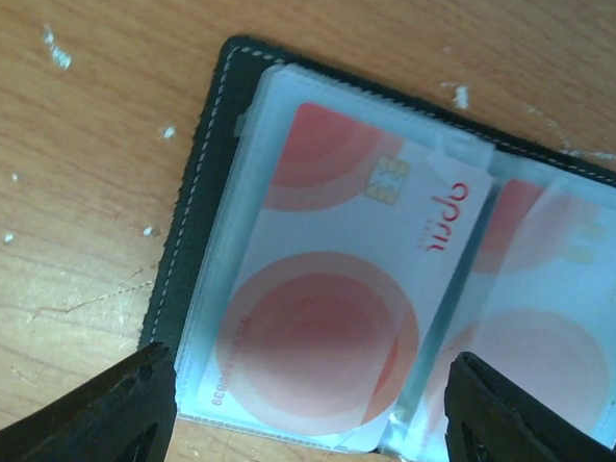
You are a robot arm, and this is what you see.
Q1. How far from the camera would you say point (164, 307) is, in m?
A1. Point (164, 307) sits about 0.112 m away.

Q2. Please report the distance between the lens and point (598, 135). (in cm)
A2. 11.7 cm from the camera.

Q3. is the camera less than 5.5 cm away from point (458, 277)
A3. no

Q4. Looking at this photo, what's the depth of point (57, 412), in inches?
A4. It's about 2.4 in away.

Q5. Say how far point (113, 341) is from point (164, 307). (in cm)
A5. Approximately 2.1 cm.

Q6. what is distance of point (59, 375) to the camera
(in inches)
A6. 4.7 in.

